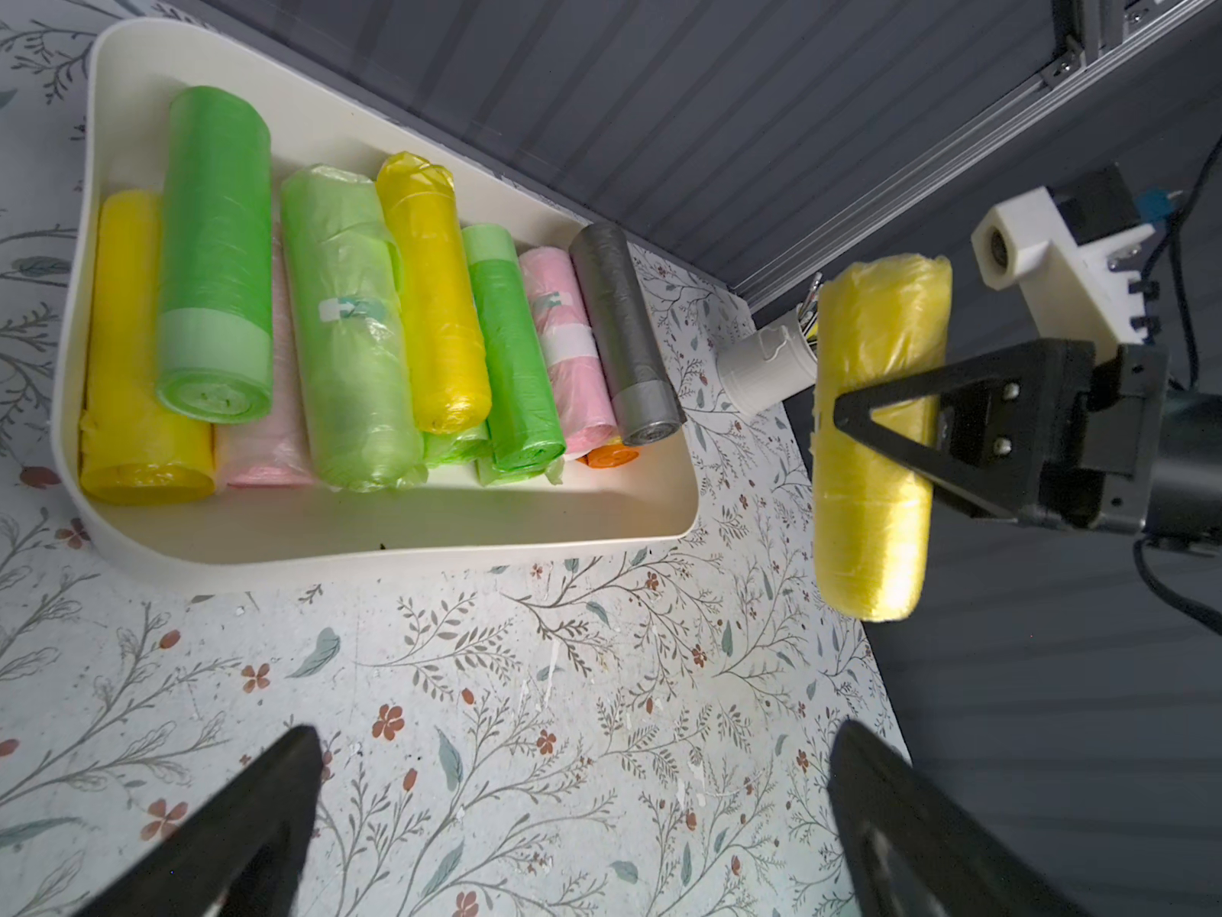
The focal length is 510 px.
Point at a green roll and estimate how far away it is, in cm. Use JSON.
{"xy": [212, 383], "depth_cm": 20.3}
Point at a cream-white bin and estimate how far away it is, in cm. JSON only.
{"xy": [376, 529], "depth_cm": 29.1}
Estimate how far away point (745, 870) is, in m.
0.396
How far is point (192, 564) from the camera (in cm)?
17.3
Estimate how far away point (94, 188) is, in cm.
20.1
